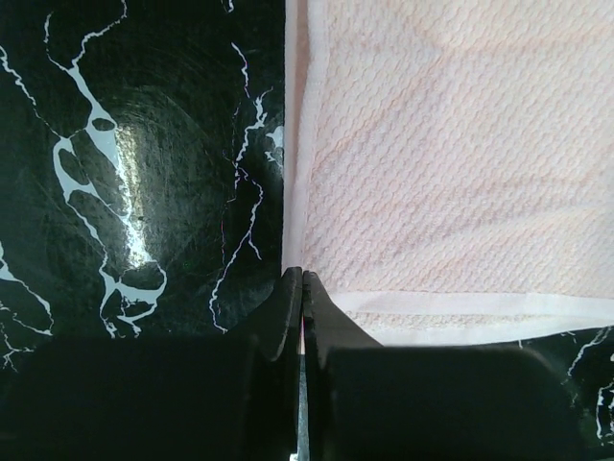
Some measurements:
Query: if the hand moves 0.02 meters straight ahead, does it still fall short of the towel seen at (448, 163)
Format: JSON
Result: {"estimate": true}
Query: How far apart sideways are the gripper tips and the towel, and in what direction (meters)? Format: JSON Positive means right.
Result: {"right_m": 0.062}
